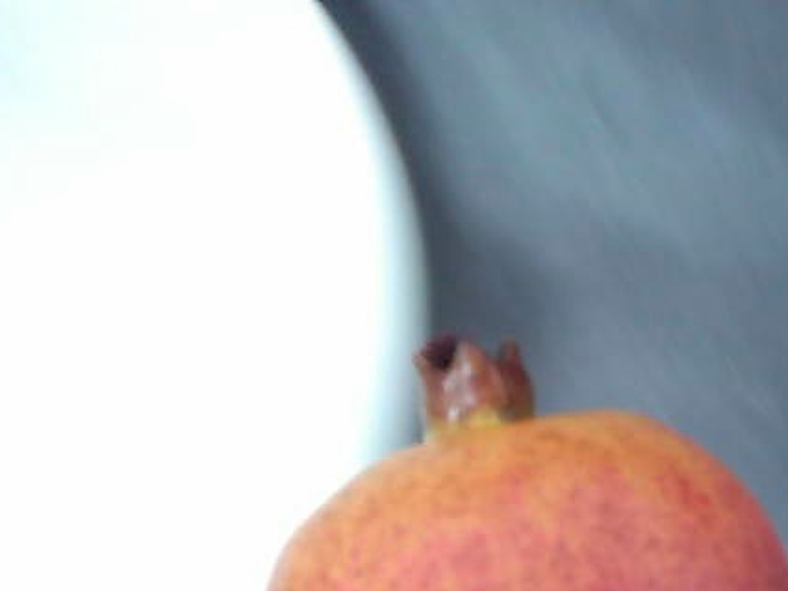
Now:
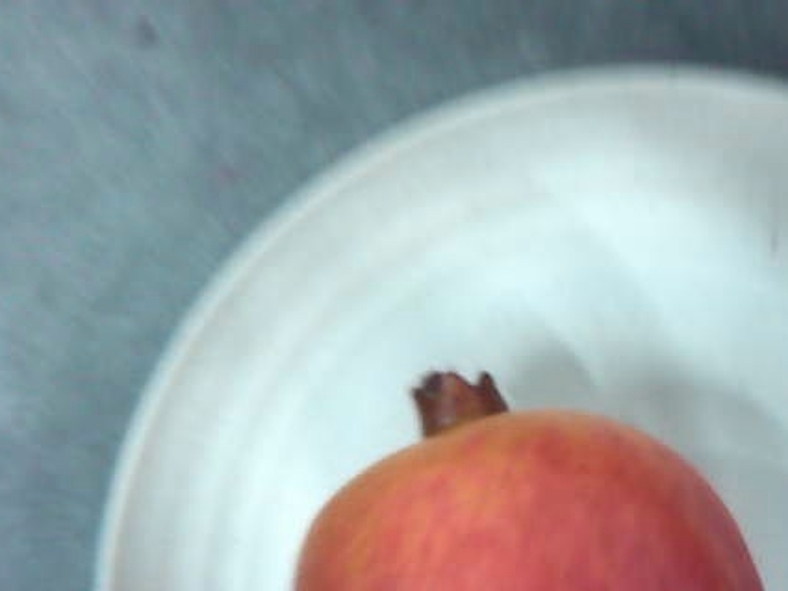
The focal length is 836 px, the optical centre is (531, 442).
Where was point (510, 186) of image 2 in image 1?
out of view
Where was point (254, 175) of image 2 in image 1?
out of view
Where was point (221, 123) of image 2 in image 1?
out of view
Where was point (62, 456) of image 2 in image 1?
out of view
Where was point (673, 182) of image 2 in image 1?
out of view
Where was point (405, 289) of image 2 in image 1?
out of view
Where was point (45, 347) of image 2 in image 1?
out of view
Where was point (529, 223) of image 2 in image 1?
out of view
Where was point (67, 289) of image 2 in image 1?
out of view
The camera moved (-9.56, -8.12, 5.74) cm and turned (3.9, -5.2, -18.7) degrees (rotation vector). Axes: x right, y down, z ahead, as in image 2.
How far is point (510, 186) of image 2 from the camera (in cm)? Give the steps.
Same point in image 1: out of view, so can't triangulate
Estimated depth ≈ 16.0 cm
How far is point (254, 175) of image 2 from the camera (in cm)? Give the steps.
Same point in image 1: out of view, so can't triangulate
Estimated depth ≈ 18.7 cm
